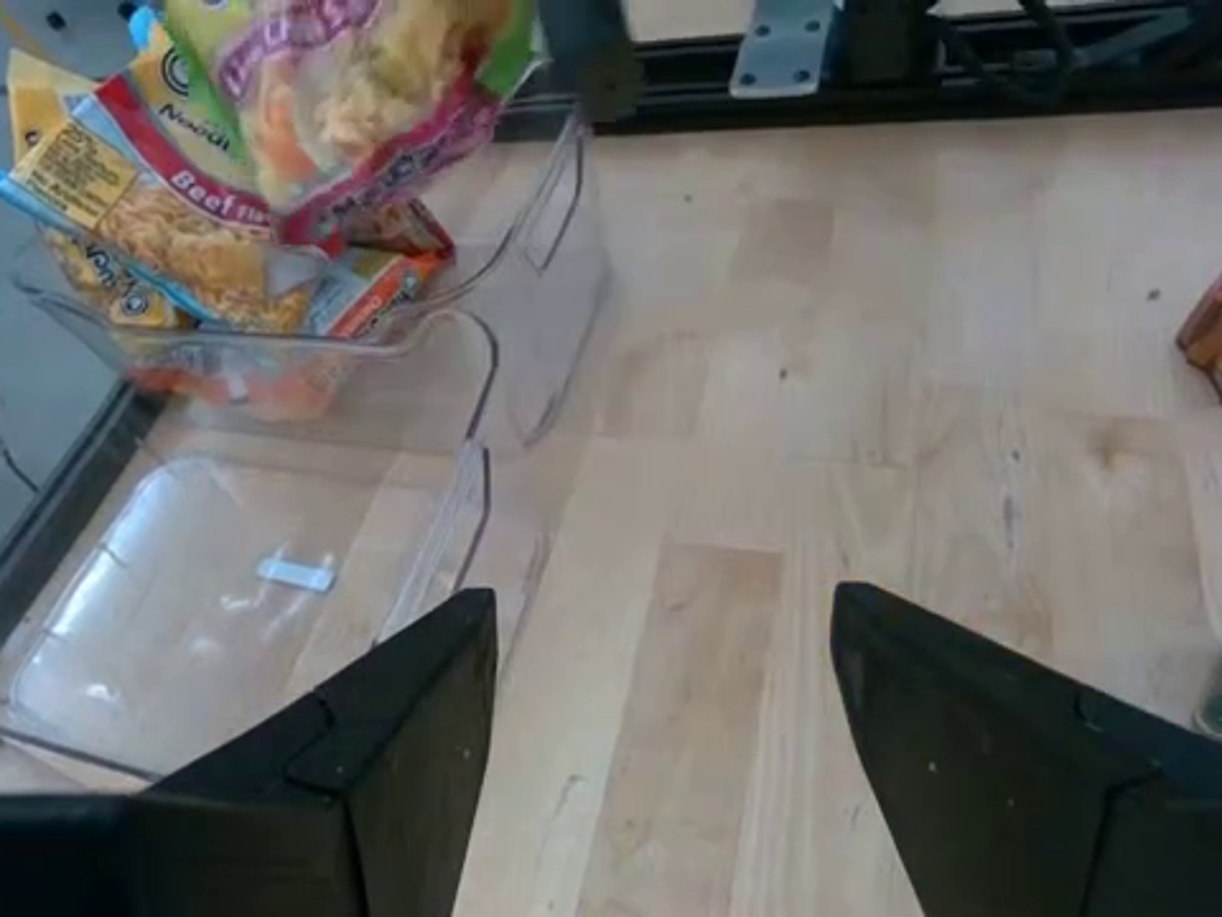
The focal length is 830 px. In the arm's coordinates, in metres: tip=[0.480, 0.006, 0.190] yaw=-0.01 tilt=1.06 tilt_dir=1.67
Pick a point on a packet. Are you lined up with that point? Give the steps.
Packet: pixel (360, 75)
Spot straight below the gripper: below the picture
Error right in the picture ≈ -0.099 m
Error up in the picture ≈ 0.249 m
Picture right, in the arm's axes = (cos(yaw), sin(yaw)) = (cos(-0.01), sin(-0.01)) = (1.000, -0.010)
Picture up, in the arm's axes = (-sin(yaw), cos(yaw)) = (0.010, 1.000)
Move = error right × picture right + error up × picture up = -0.099 × (1.000, -0.010) + 0.249 × (0.010, 1.000) = (-0.097, 0.250) m
Target = tip + move = (0.480, 0.006) + (-0.097, 0.250) = (0.383, 0.256) m
Length of the move = √((-0.097)² + 0.250²) = 0.268 m
Lined up (within 0.02 m)? 0.268 ≥ 0.02, so no
